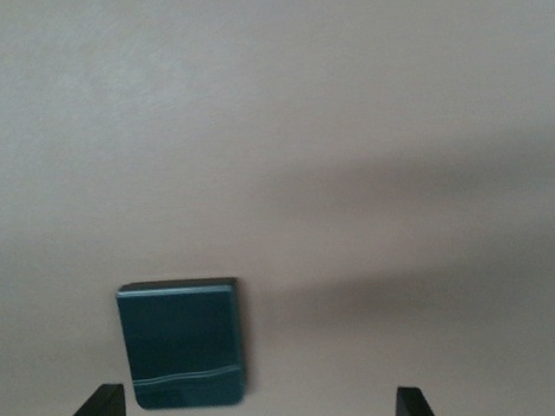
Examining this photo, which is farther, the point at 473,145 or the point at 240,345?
the point at 240,345

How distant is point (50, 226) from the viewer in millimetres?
292

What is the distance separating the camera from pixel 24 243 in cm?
29.5

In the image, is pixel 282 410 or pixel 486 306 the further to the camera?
pixel 282 410

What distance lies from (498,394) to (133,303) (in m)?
0.243

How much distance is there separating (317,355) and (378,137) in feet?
0.473

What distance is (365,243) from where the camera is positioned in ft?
0.915

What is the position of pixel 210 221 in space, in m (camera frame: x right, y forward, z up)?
(-0.040, 0.284, -0.009)

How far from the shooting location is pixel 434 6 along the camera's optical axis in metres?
0.251

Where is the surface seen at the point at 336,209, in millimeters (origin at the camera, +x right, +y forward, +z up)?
(36, 276, -1)

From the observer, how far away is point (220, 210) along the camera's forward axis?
0.282m

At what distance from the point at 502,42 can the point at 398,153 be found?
3.22 inches

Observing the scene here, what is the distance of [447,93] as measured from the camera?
0.850ft

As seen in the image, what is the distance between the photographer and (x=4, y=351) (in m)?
0.310

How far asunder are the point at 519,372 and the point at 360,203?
15.5 centimetres

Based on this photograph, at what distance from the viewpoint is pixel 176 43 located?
26.5cm

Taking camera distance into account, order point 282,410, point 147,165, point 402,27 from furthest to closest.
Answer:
point 282,410 > point 147,165 > point 402,27

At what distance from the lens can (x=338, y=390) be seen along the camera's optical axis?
299 millimetres

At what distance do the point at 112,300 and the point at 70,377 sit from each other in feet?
0.217

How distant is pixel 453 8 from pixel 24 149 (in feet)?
0.856

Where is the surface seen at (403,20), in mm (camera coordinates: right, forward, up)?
(69, 254, 103)

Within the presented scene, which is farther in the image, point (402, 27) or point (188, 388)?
point (188, 388)

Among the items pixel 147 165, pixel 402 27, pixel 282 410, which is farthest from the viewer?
pixel 282 410
